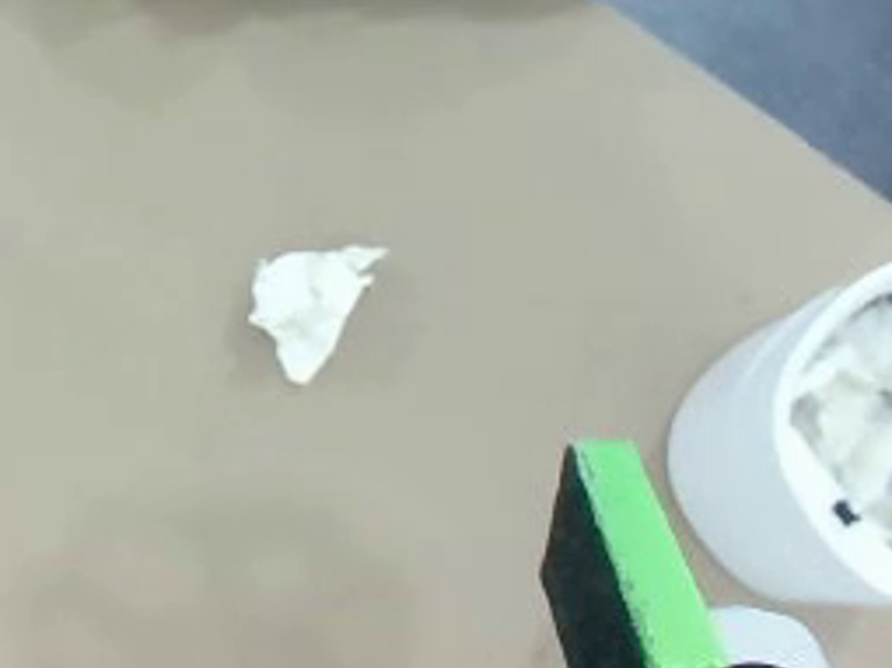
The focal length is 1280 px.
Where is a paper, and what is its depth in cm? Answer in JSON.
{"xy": [309, 295], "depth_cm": 61.5}
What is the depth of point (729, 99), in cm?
66.4
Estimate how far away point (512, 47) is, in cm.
66.6
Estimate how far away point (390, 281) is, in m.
0.624
